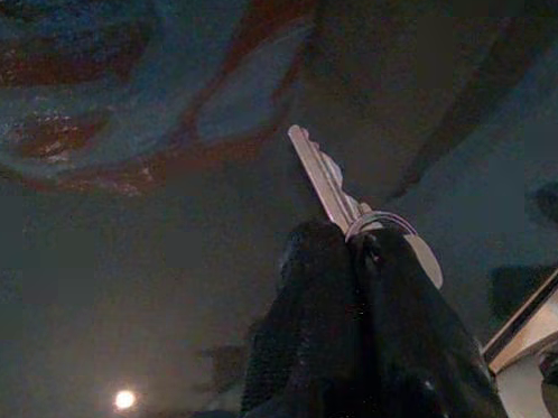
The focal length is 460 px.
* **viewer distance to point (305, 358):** 62 millimeters
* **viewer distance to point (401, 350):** 61 millimeters
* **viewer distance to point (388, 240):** 85 millimeters
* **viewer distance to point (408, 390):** 58 millimeters
